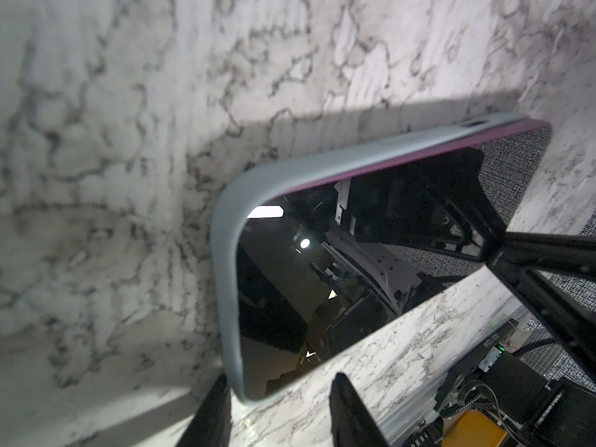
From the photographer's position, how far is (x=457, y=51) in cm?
9.5

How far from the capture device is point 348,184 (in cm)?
7.1

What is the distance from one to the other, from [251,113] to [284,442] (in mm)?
151

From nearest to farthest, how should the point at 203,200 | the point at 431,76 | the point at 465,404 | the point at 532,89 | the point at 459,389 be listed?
the point at 203,200, the point at 431,76, the point at 532,89, the point at 459,389, the point at 465,404

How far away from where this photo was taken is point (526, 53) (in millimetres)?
124

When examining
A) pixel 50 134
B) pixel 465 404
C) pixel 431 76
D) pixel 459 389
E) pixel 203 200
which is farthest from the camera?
pixel 465 404

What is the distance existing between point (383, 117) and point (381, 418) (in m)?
0.25

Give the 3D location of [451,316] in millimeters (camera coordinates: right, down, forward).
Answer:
(121, 69, 236)

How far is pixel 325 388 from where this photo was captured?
145 millimetres

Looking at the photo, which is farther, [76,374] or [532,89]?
[532,89]

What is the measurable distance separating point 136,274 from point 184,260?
1.0 centimetres

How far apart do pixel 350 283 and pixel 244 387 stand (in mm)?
43

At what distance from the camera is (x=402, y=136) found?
0.09 meters

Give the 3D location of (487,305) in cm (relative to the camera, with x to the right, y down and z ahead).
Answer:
(18.7, 7.6, 29.9)

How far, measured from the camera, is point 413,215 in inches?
3.82

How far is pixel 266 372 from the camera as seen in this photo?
3.30 inches

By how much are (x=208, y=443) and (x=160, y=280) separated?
0.04m

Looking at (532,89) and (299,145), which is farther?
(532,89)

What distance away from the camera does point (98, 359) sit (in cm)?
6.1

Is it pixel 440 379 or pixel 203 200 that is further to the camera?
pixel 440 379

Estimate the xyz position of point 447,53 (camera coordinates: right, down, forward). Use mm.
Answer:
(45, -49, 92)

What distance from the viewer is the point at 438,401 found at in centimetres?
34.9

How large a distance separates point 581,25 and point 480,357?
1.101 feet
